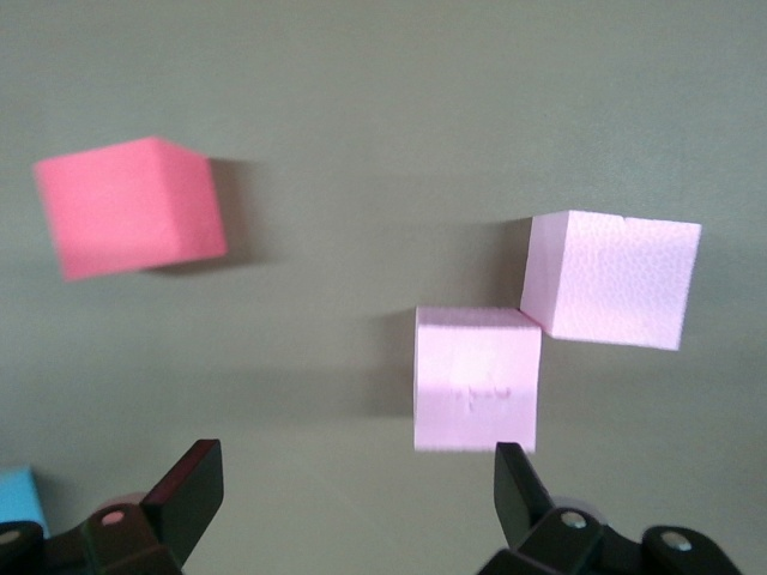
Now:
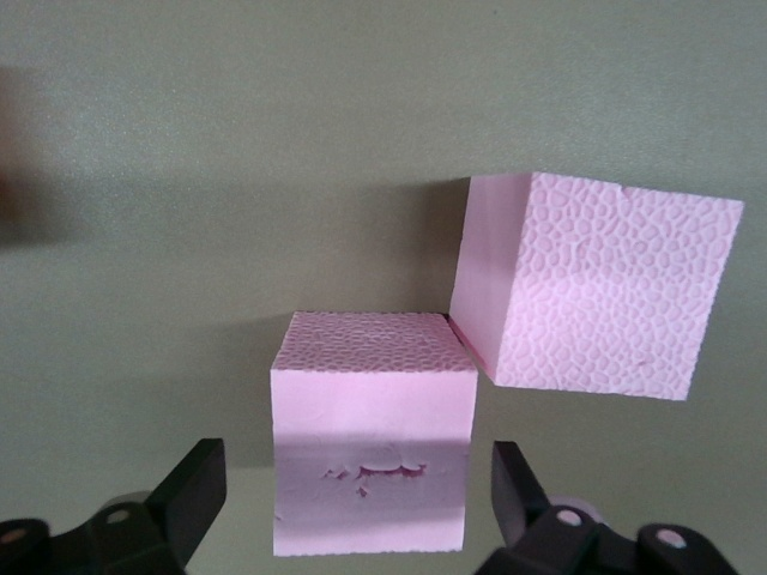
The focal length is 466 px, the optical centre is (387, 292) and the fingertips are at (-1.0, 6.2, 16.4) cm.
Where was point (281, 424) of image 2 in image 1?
[423, 361]
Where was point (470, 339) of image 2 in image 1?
[535, 317]
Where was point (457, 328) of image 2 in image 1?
[525, 314]
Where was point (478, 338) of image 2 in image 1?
[540, 313]
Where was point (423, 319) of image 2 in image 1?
[502, 310]
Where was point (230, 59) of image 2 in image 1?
[380, 150]
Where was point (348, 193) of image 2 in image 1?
[452, 229]
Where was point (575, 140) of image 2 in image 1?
[603, 191]
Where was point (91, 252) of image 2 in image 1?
[291, 269]
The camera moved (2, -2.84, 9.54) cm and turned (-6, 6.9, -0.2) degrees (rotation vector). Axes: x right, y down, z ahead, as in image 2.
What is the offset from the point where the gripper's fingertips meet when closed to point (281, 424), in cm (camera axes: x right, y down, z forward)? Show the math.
Same point in image 1: (423, 361)
Lens distortion: small
Without the rotation = (423, 361) rotated by (6, -6.9, 0.2) degrees = (367, 312)
Shift in y = 312 - 424 = -112 px
Pixels from centre = 312 - 292 = 20 px
Depth = (focal length * move down - pixels from centre * move ahead) / shift = (466 * (-2.84) - 20 * 9.54) / (-112) = (-1323.44 - 190.8) / (-112) = -1514.24 / (-112) = 13.5 cm
Right of the camera = (x - centre x) * depth / focal length = (281 - 387) * 13.5 / 466 = -3.1 cm
Down from the camera = (y - centre y) * depth / focal length = (424 - 292) * 13.5 / 466 = 3.8 cm
Offset = (right, down, depth) - fingertips = (-3.1, 3.8, 13.5) - (-1.0, 6.2, 16.4) = (-2.1, -2.4, -2.9) cm
If I closed now, would that point be between the fingertips? no
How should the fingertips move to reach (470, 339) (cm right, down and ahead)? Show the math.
Same point in image 1: (535, 317)
Lens distortion: small
Without the rotation = (535, 317) rotated by (6, -6.9, 0.2) degrees = (475, 268)
Shift in y = 268 - 339 = -71 px
Pixels from centre = 268 - 292 = -24 px
Depth = (focal length * move down - pixels from centre * move ahead) / shift = (466 * (-2.84) - (-24) * 9.54) / (-71) = (-1323.44 - (-228.96)) / (-71) = -1094.48 / (-71) = 15.4 cm
Right of the camera = (x - centre x) * depth / focal length = (470 - 387) * 15.4 / 466 = 2.7 cm
Down from the camera = (y - centre y) * depth / focal length = (339 - 292) * 15.4 / 466 = 1.6 cm
Offset = (right, down, depth) - fingertips = (2.7, 1.6, 15.4) - (-1.0, 6.2, 16.4) = (3.7, -4.6, -1.0) cm
If I closed now, would that point be between the fingertips? no
